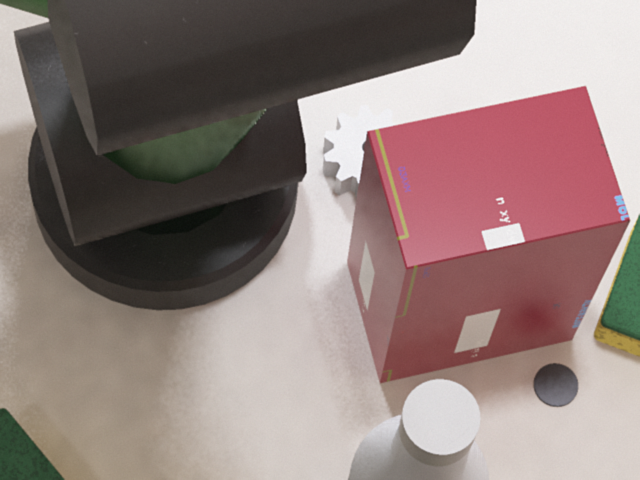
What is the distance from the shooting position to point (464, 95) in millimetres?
1072

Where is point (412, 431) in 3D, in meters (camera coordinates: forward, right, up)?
(0.759, 0.035, -0.073)

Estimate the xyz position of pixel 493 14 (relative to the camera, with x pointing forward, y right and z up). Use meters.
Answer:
(1.091, 0.095, 0.124)

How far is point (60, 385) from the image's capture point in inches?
39.39

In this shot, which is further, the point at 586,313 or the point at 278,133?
the point at 586,313

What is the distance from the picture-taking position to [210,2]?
21.31 inches

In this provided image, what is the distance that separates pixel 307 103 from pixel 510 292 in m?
0.197

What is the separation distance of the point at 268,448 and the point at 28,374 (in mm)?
127

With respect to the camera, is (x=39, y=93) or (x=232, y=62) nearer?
(x=232, y=62)

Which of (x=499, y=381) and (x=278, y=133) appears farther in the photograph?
(x=499, y=381)

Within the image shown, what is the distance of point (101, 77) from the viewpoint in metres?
0.543

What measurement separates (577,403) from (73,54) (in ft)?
1.671

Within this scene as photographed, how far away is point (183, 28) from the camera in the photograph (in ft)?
1.781

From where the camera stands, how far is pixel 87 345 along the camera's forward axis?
100.9cm

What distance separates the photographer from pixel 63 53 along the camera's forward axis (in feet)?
1.985

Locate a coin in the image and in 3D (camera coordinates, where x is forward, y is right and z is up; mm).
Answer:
(556, 385), at (1010, 120, -74)

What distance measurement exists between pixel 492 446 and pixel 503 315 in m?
0.081

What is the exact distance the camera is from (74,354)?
1007mm
